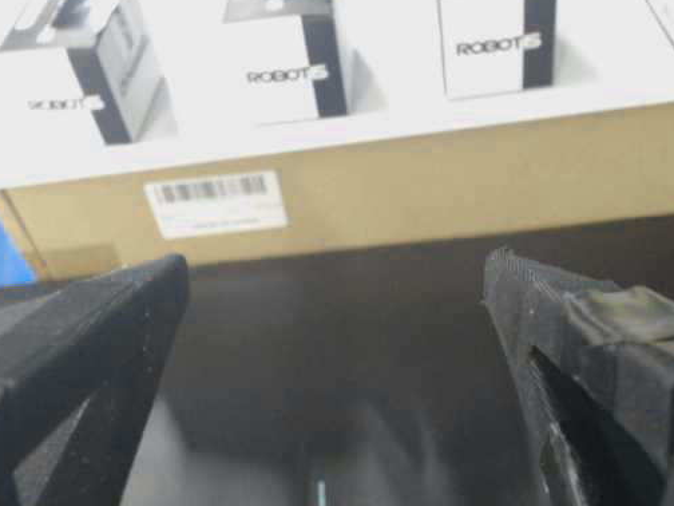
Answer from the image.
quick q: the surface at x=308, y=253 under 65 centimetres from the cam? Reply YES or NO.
YES.
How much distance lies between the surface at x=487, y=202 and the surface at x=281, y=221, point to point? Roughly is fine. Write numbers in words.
Eleven centimetres.
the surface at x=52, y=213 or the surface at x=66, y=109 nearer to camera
The surface at x=66, y=109.
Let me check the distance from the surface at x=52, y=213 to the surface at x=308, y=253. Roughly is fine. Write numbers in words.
Fourteen centimetres.
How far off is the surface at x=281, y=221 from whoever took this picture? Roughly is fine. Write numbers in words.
Forty-eight centimetres.
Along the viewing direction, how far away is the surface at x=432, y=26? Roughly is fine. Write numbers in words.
Forty-three centimetres.
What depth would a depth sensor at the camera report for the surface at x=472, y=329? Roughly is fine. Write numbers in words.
Forty-four centimetres.
